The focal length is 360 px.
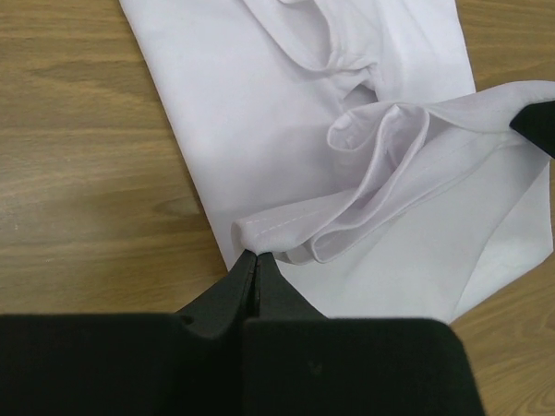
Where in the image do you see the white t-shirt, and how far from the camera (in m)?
[280,231], 0.139 m

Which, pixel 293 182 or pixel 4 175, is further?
pixel 293 182

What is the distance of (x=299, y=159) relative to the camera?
0.216 metres

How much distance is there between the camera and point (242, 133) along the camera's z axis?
8.09 inches

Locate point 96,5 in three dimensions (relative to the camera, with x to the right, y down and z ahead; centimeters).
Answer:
(-9.3, -10.4, 18.2)

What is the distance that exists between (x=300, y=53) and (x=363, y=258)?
0.414 ft

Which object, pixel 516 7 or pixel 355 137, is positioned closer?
pixel 355 137

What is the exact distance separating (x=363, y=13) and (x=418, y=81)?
6.4 cm

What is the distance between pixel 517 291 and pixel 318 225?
0.260 metres

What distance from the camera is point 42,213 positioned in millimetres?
175

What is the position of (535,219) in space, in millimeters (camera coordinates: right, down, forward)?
(166, 7, 233)

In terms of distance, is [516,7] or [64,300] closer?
[64,300]

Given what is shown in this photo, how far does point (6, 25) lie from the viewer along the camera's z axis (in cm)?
16.8

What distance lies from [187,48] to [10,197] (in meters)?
0.117

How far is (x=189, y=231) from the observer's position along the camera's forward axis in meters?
0.202

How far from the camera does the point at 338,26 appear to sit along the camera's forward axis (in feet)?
0.680

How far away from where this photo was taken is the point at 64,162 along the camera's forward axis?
178mm

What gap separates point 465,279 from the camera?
23.0 cm
